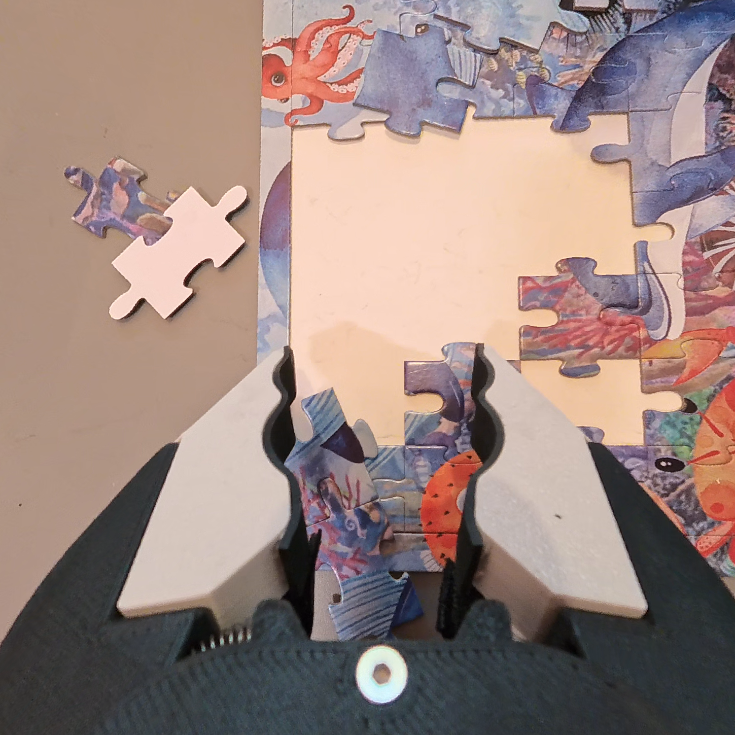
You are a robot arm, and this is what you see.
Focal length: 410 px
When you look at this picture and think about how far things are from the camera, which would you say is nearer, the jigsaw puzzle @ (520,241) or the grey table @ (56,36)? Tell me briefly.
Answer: Closer: the jigsaw puzzle
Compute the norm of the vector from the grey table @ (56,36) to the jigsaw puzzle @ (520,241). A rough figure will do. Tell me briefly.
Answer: Best guess: 9 inches.
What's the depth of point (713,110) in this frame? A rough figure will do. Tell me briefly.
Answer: 7 inches, roughly.
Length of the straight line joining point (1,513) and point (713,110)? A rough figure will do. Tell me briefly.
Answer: They're about 13 inches apart.
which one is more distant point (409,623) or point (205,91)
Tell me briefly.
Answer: Point (205,91) is further.
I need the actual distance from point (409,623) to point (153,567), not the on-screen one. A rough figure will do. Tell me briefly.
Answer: Estimated: 5 inches.
